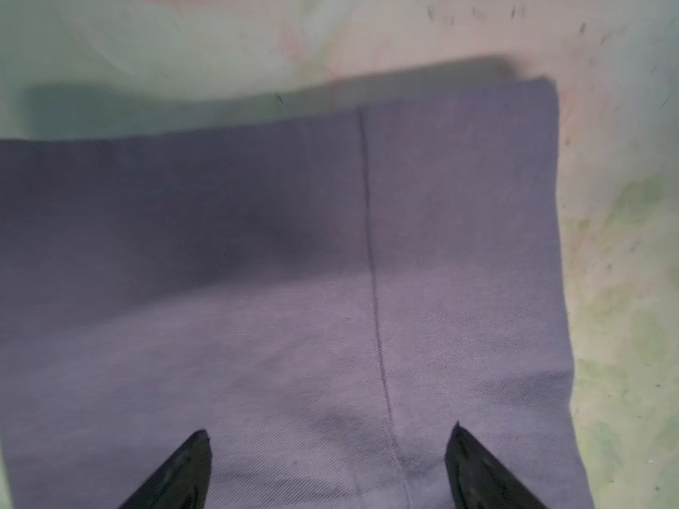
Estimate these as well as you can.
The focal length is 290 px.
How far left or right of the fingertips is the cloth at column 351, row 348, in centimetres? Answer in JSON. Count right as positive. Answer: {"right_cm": 1.1}
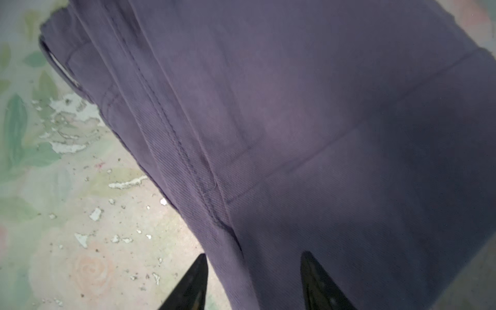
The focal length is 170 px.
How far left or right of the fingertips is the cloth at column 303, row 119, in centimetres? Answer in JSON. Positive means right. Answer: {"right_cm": 4.0}
